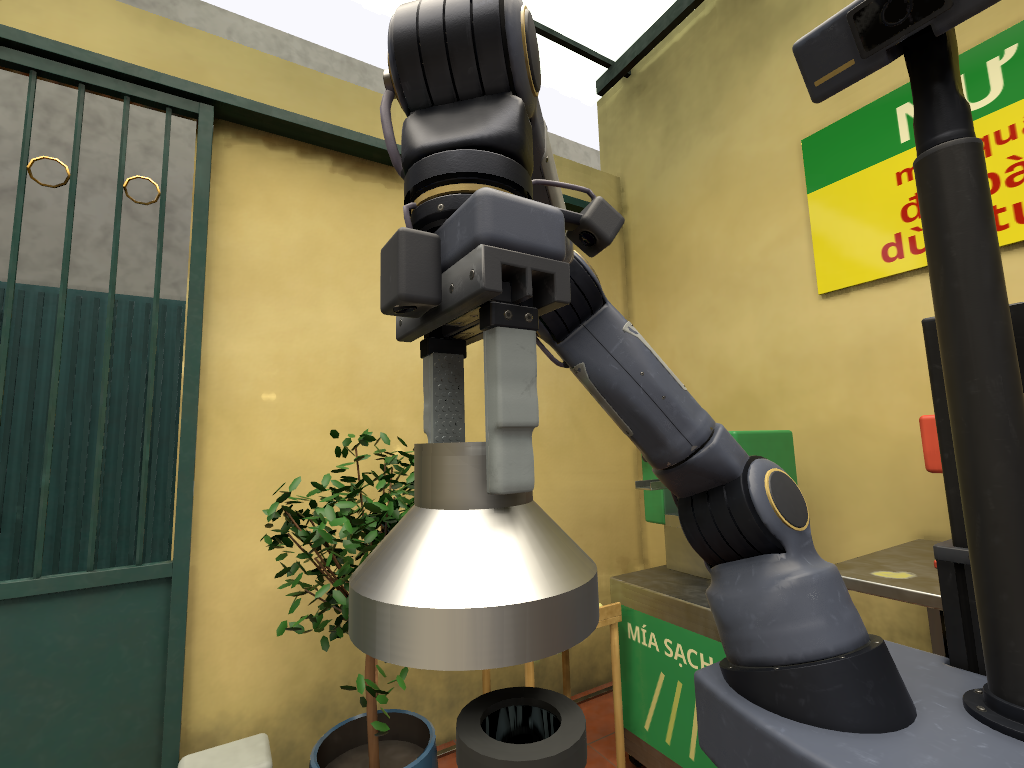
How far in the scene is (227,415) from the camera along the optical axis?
1556 millimetres

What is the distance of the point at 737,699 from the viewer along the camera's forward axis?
18.40 inches

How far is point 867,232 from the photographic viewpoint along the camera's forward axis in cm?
159.6

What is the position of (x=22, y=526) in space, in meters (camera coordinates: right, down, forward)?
(-3.240, 0.943, 3.168)

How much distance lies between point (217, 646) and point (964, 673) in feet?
5.762

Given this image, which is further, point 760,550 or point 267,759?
point 267,759

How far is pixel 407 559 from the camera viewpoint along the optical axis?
0.662ft

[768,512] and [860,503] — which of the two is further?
[860,503]

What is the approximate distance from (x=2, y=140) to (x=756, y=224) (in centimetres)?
493.1

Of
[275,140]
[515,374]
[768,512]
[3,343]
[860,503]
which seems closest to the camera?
[515,374]

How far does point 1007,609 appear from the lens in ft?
1.363

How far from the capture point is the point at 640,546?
2.401 meters

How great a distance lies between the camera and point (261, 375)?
5.319 feet

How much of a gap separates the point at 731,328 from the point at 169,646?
2.237 meters

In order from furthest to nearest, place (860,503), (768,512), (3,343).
(860,503)
(3,343)
(768,512)

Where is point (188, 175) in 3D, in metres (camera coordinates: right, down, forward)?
(-2.666, -1.718, 3.945)

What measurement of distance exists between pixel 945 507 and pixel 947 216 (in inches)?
54.31

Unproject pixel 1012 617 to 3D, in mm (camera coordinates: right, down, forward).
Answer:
(432, 201, 413)

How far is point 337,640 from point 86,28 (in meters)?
2.120

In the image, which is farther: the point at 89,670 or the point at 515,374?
the point at 89,670

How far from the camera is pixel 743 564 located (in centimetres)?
51.7

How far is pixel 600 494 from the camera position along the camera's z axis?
7.580ft

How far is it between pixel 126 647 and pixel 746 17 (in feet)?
10.317
